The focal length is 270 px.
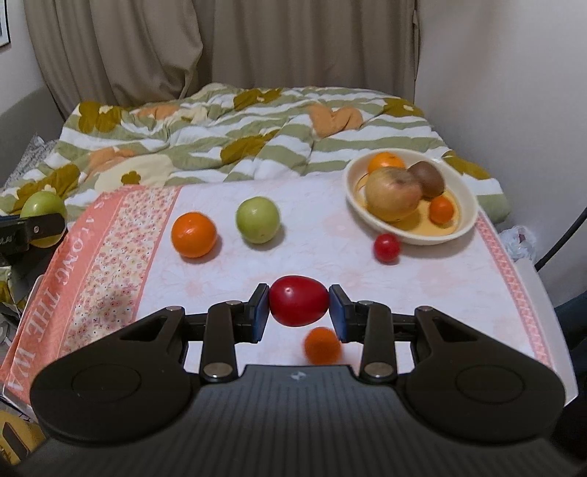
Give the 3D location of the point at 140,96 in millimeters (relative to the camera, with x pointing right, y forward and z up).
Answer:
(-842, 1173, 708)

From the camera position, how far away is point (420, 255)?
0.316 meters

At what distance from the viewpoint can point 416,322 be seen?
3.45 inches

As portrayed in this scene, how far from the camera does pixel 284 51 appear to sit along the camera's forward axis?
3.988 feet

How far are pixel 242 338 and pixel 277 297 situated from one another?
0.120 ft

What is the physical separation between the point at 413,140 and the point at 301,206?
658 mm

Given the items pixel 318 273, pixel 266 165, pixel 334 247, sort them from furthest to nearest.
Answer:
pixel 266 165 → pixel 334 247 → pixel 318 273

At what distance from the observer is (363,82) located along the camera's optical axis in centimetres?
137.0

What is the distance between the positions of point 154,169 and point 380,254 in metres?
0.738

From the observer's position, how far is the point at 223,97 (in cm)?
112.1

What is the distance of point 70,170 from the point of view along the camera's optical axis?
0.761m

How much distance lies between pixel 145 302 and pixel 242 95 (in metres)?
1.102

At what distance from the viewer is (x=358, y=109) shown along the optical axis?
973mm

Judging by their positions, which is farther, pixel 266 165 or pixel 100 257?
pixel 266 165

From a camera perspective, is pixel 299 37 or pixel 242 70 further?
pixel 242 70

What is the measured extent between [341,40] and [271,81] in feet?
1.458

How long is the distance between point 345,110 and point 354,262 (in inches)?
31.27

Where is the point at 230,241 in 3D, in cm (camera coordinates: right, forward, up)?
(-8.4, 34.1, -1.7)

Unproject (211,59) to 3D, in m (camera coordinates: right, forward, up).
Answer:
(-0.444, 1.177, 0.877)

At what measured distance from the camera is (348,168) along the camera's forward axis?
15.09 inches

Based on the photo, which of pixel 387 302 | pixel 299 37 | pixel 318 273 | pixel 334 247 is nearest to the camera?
pixel 387 302

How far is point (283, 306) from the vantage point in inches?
5.09
